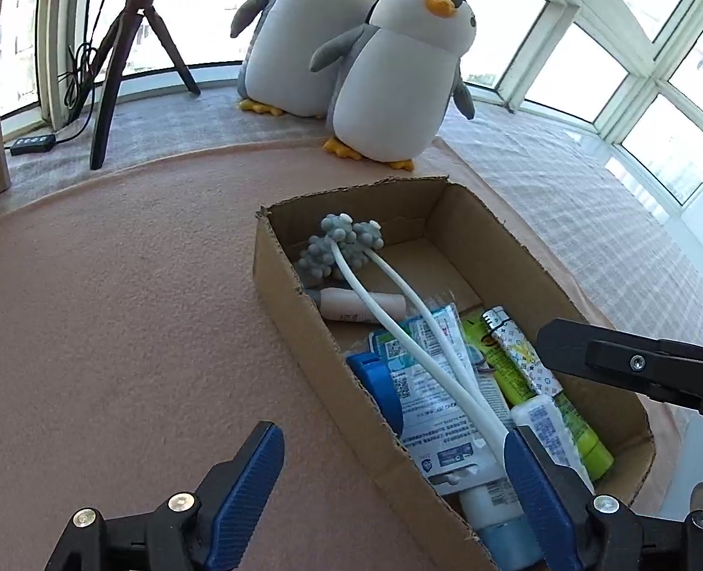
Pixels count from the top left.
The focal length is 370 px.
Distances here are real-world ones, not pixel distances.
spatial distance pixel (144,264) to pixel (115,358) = 7.5 centimeters
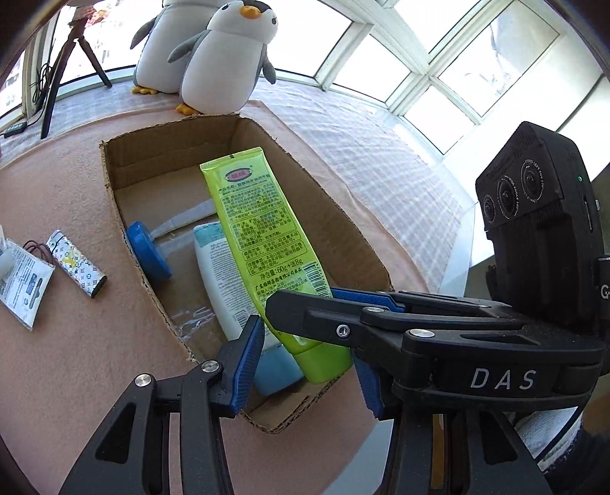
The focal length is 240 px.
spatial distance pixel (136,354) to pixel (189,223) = 12.8 centimeters
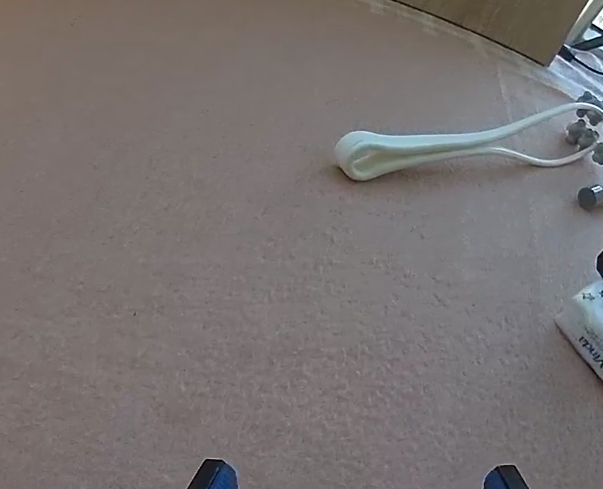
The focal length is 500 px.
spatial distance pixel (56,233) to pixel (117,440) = 9.2 centimeters
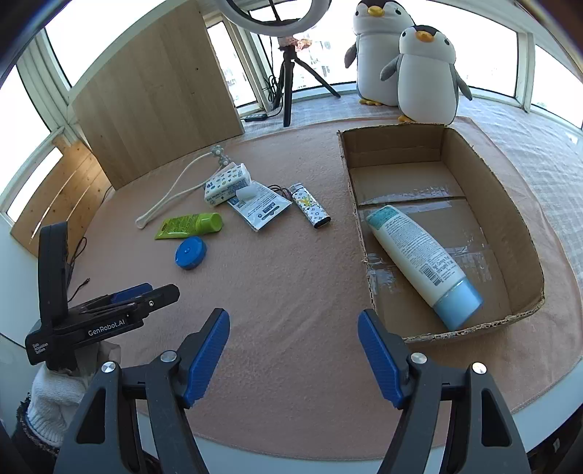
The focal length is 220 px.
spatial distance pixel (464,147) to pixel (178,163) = 61.7 centimeters
